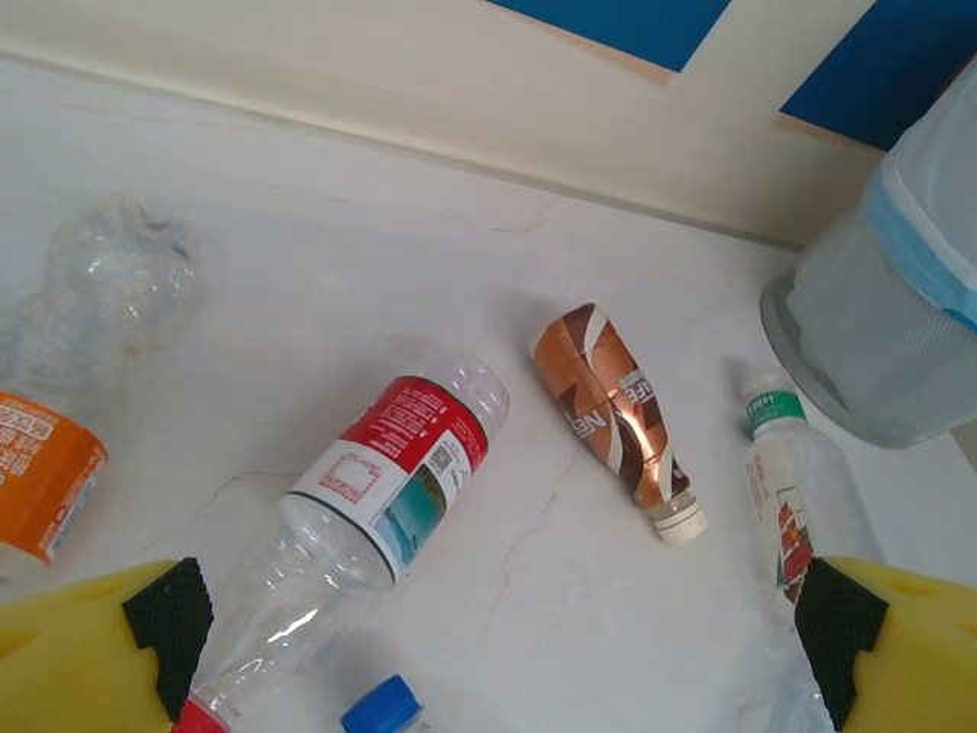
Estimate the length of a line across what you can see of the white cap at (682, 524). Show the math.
Actual span ≈ 3.1 cm
Edge pixels: (661, 538), (702, 512)
Span in the image = √((702 - 661)² + (538 - 512)²) = 49 px
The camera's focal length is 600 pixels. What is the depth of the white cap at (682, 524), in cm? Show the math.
Distance from the camera = focal length · actual span / span in the image = 600 · 3.1 / 49 = 38.0 cm
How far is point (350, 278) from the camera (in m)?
0.412
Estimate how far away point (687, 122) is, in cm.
56.8
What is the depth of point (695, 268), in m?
0.600
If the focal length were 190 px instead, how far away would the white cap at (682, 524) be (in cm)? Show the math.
Distance from the camera = focal length · actual span / span in the image = 190 · 3.1 / 49 = 12.0 cm
